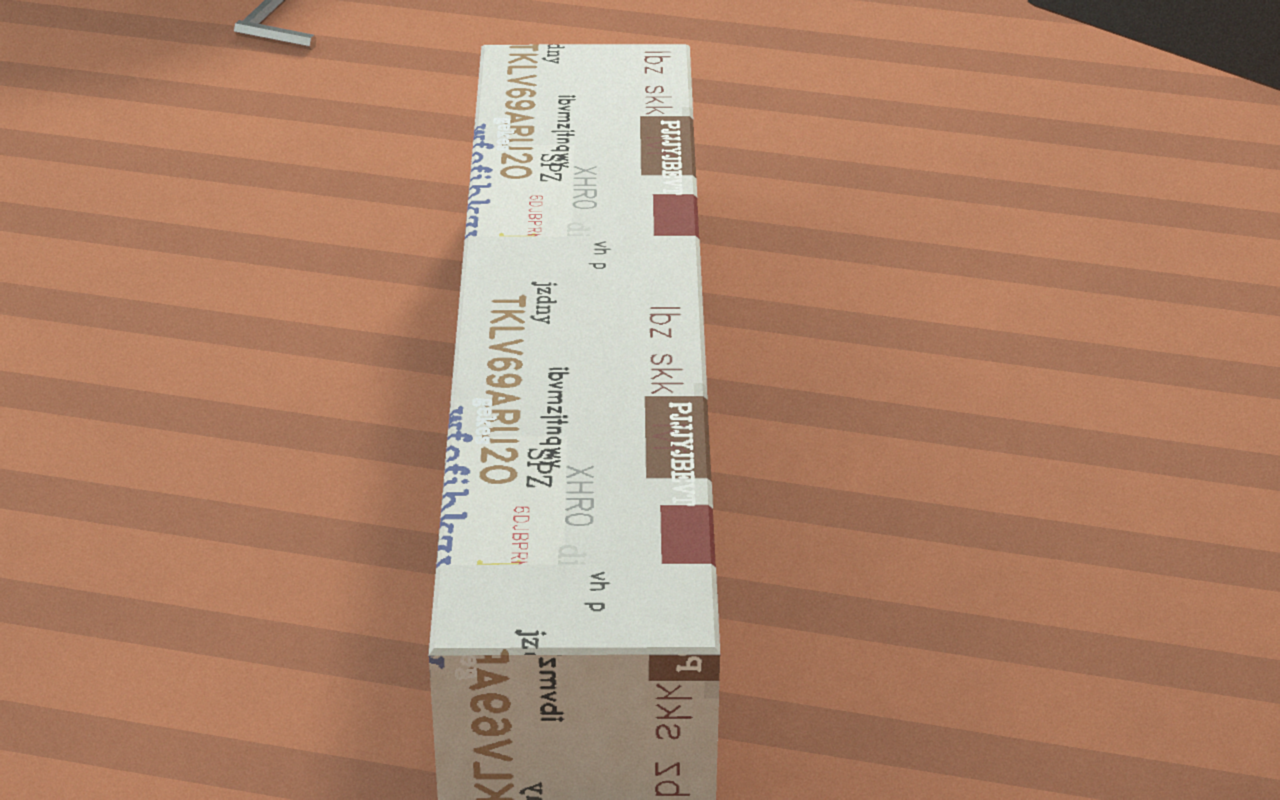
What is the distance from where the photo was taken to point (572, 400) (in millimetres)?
438

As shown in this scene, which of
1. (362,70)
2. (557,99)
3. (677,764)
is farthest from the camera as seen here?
(362,70)

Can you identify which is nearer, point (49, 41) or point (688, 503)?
point (688, 503)

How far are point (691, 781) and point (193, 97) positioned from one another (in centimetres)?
26.1

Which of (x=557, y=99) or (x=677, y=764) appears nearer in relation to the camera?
(x=677, y=764)

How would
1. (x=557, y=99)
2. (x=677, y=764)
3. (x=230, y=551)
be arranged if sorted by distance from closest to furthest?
(x=677, y=764) → (x=230, y=551) → (x=557, y=99)

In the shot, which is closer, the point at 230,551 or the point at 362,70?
the point at 230,551

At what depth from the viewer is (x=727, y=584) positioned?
0.456 m

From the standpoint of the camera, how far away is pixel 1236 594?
1.489 ft

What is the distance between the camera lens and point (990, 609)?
450 mm

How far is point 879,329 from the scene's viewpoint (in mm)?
521

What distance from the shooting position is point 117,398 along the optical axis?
0.501m

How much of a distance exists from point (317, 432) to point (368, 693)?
76 millimetres

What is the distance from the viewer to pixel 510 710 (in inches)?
15.49

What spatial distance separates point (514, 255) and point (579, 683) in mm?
111

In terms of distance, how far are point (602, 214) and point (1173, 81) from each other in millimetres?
184

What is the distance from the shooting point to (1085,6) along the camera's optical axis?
0.454 meters

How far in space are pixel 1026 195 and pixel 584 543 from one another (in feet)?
0.641

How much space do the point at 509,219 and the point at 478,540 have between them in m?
0.096

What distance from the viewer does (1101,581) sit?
0.457 metres

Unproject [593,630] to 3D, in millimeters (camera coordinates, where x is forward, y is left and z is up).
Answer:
(390, 7, -36)

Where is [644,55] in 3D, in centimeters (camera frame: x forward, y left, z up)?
(53.7, -0.1, 7.4)

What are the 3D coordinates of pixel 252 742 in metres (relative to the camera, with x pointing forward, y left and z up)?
(0.423, 0.065, -0.058)
